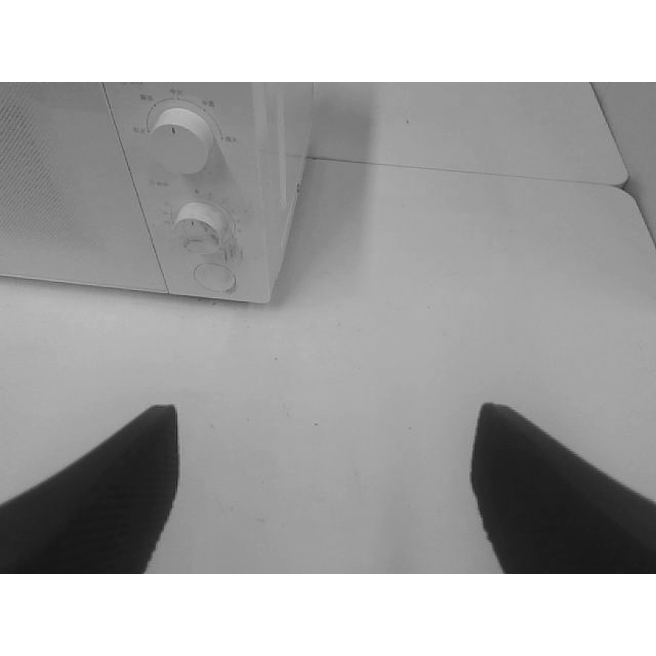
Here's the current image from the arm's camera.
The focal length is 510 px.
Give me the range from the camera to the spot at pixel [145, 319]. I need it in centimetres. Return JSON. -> {"result_cm": 46.5}
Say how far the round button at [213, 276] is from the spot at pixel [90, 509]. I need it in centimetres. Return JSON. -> {"result_cm": 36.9}
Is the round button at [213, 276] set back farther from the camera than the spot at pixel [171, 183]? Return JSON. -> {"result": true}
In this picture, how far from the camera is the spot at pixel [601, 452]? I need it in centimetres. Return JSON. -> {"result_cm": 40.2}
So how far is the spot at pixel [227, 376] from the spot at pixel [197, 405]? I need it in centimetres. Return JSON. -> {"result_cm": 3.4}
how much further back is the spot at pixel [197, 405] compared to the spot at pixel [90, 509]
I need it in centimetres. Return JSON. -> {"result_cm": 33.6}
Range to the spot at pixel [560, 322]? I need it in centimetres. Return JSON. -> {"result_cm": 48.1}
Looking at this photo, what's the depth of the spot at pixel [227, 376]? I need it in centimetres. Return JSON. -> {"result_cm": 43.0}
